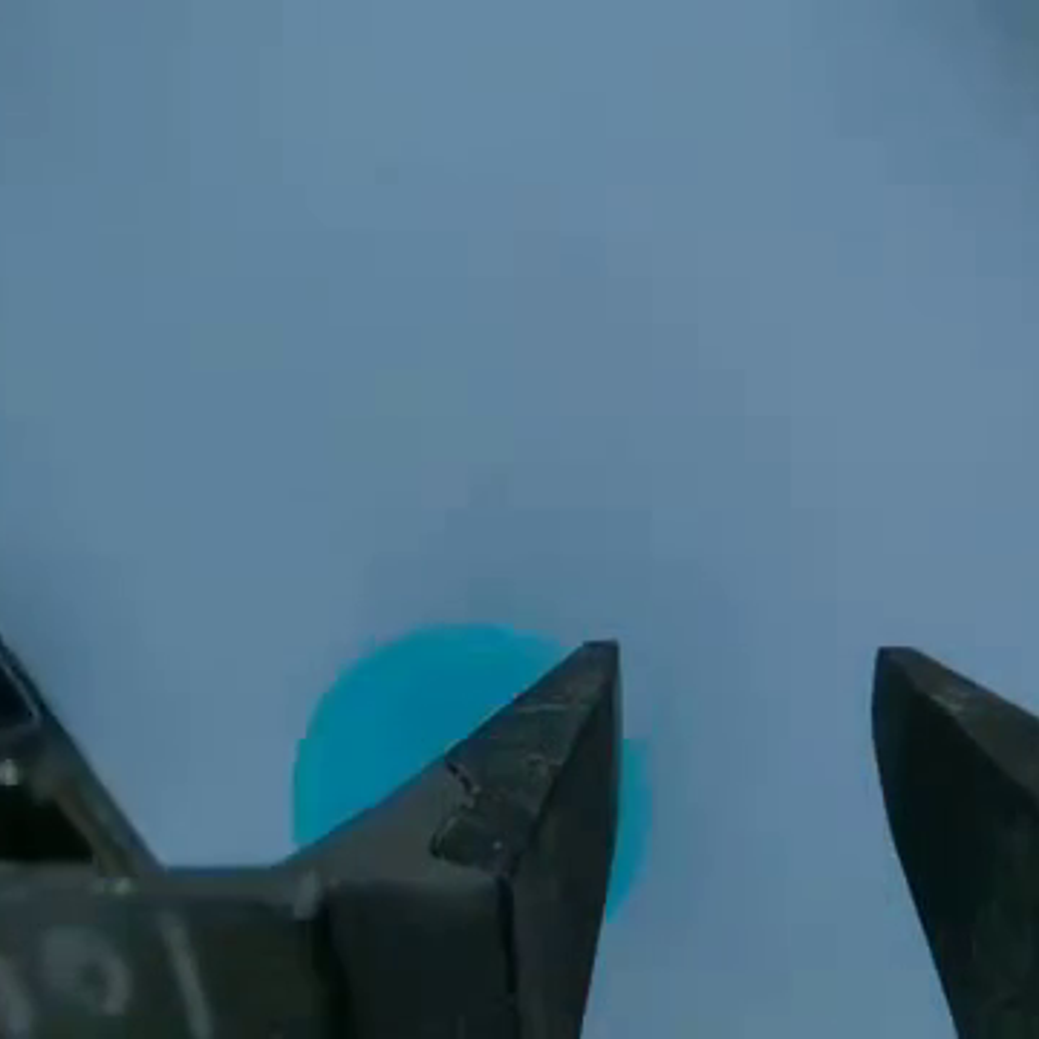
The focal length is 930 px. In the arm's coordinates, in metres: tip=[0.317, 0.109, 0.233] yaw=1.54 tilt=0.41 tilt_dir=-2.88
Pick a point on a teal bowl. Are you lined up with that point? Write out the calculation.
Teal bowl: at (408, 748)
Going straight down, the gripper lands at: (767, 594)
Gap right in the image ≈ -0.129 m
Gap up in the image ≈ -0.055 m
Image right, in the arm's axes = (cos(yaw), sin(yaw)) = (cos(1.54), sin(1.54)) = (0.031, 1.000)
Image up, in the arm's axes = (-sin(yaw), cos(yaw)) = (-1.000, 0.031)
Move = gap right × image right + gap up × image up = -0.129 × (0.031, 1.000) + (-0.055) × (-1.000, 0.031) = (0.051, -0.131) m
Target = tip + move = (0.317, 0.109) + (0.051, -0.131) = (0.368, -0.022) m
Length of the move = √(0.051² + (-0.131)²) = 0.141 m
Lined up (within 0.02 m)? 0.141 ≥ 0.02, so no
